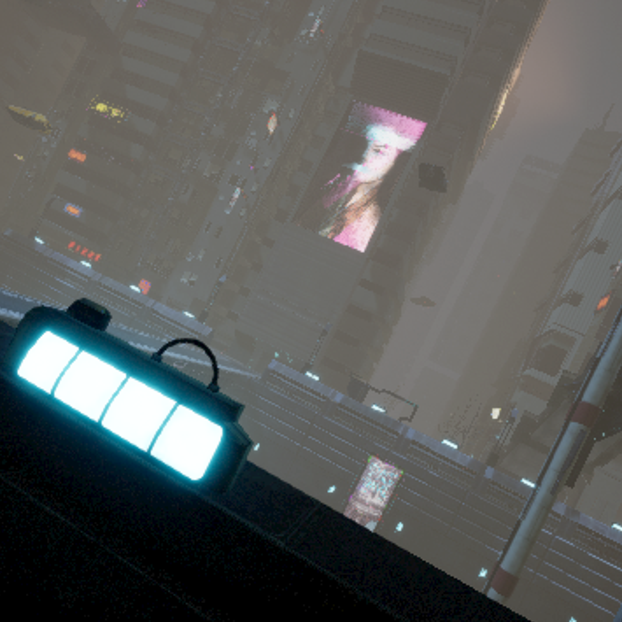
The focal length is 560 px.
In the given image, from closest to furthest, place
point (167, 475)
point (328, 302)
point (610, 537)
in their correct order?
1. point (167, 475)
2. point (610, 537)
3. point (328, 302)

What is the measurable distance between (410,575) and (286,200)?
61.0 meters

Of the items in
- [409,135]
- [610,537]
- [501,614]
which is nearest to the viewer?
[501,614]

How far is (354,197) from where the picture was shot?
78.0m

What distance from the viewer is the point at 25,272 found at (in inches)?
1976

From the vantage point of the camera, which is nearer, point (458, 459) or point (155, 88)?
point (458, 459)

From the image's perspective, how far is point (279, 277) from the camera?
57.7m

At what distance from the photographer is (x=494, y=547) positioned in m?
40.2

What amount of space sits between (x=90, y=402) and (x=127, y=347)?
1.00 ft

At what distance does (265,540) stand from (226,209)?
200 ft

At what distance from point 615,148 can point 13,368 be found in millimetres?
92230

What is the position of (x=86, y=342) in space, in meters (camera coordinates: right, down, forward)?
(-1.10, 0.16, 2.62)

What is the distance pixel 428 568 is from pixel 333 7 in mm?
69817

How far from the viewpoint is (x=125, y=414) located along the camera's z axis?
8.09 feet

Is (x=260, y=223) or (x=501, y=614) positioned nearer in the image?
(x=501, y=614)

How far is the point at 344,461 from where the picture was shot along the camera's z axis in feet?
140

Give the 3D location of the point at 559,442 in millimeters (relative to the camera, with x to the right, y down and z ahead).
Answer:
(12180, 6616, 29366)

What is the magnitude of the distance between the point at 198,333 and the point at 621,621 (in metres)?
36.4

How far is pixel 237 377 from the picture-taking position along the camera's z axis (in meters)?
44.4

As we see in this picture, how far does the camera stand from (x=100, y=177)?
203ft

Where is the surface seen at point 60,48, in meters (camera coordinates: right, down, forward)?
(-35.38, -36.82, 76.47)

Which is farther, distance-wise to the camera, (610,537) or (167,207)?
(167,207)

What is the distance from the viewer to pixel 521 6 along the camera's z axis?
205 feet
